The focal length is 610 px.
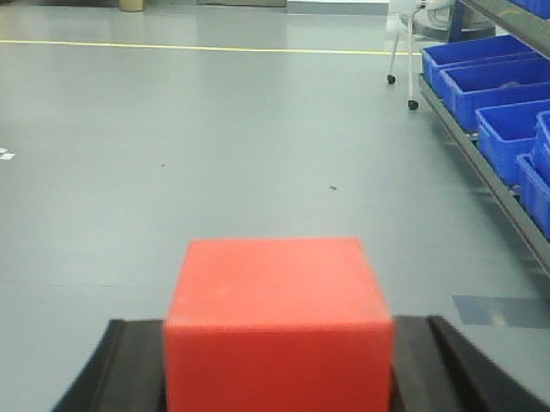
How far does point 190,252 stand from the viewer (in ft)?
0.348

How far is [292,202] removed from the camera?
7.579ft

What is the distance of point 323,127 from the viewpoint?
3.007 m

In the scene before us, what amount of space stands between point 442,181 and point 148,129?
1.396 m

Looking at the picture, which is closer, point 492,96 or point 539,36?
point 539,36

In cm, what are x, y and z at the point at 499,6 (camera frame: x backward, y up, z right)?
(-204.5, 66.3, 74.3)

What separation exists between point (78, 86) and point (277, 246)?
3.669m

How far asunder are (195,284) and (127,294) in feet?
5.813

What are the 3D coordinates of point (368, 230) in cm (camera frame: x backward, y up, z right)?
(-214.4, -8.3, 32.0)

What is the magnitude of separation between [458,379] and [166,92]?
11.404ft

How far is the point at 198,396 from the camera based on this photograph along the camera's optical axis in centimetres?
9.2

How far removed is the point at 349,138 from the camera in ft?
9.458

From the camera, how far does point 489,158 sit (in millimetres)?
2097

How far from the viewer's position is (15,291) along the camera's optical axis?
1.813m

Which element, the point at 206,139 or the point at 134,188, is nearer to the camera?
the point at 134,188

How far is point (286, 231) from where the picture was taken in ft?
6.950

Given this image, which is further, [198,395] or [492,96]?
[492,96]

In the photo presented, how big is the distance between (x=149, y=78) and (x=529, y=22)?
2.409m

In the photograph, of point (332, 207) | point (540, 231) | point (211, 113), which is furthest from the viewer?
point (211, 113)

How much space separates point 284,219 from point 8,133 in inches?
59.62

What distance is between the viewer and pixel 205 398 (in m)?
0.092

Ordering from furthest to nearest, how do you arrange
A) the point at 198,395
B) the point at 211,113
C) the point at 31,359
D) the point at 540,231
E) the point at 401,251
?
the point at 211,113, the point at 401,251, the point at 540,231, the point at 31,359, the point at 198,395

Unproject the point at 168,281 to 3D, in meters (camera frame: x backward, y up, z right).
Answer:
(-1.859, -0.226, -0.325)
